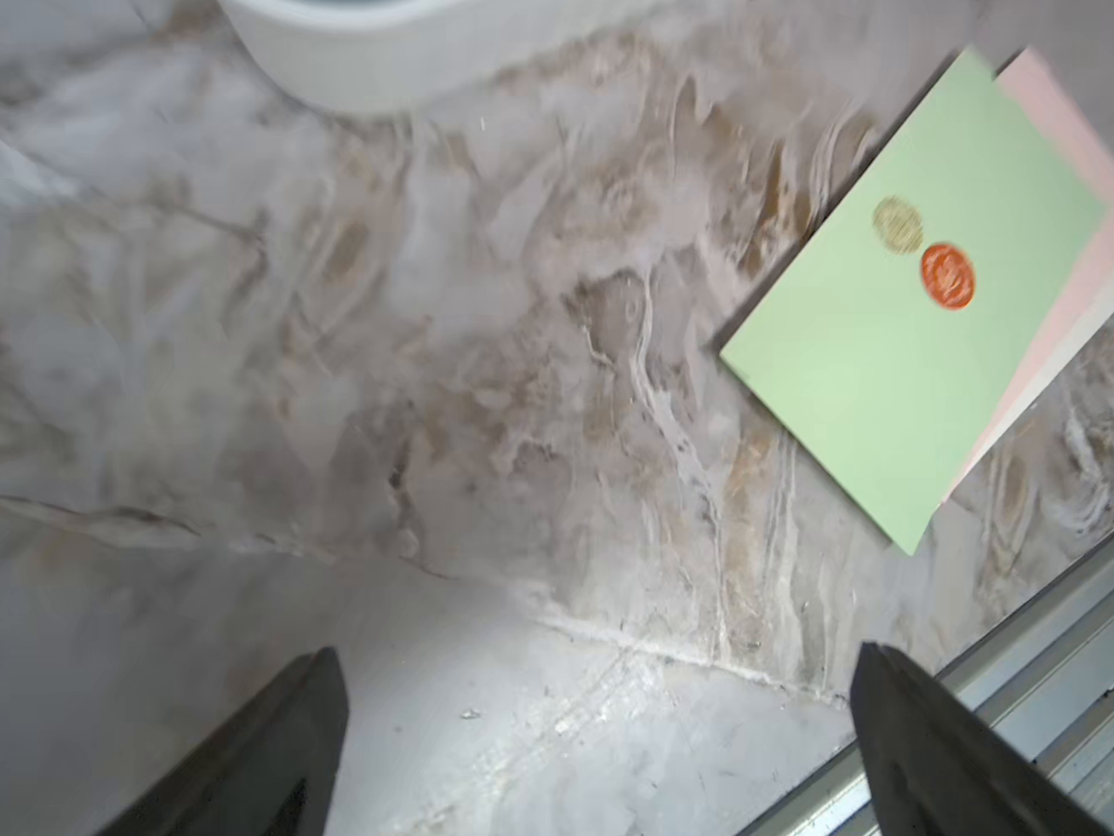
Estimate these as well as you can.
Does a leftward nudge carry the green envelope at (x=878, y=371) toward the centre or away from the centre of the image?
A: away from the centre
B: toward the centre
B
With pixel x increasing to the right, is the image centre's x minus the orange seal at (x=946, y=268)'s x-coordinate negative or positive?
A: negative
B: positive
A
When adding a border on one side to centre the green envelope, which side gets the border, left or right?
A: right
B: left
A
